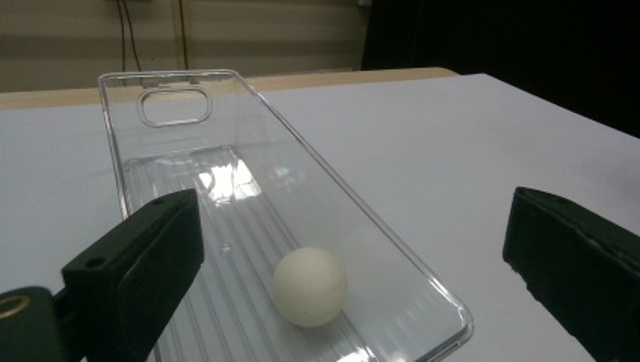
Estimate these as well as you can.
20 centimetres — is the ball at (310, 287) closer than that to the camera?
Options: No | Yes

Yes

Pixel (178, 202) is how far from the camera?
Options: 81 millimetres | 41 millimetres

81 millimetres

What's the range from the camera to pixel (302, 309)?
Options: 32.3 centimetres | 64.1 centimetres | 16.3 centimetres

16.3 centimetres

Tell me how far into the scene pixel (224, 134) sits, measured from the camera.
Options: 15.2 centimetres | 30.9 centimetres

30.9 centimetres

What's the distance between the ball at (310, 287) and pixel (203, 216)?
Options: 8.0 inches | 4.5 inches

4.5 inches

